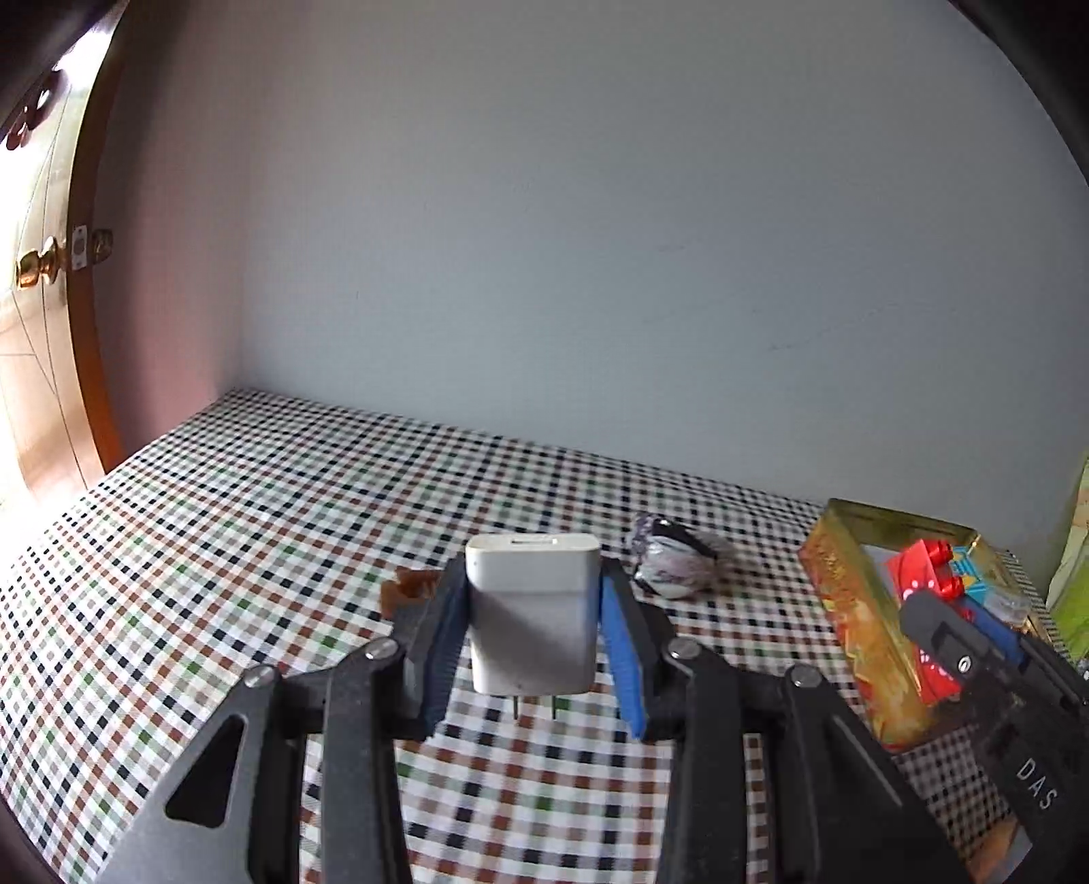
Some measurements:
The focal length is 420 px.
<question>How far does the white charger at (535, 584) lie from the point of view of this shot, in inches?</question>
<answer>3.8 inches.</answer>
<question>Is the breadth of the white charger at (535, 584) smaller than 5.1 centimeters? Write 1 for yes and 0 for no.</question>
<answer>1</answer>
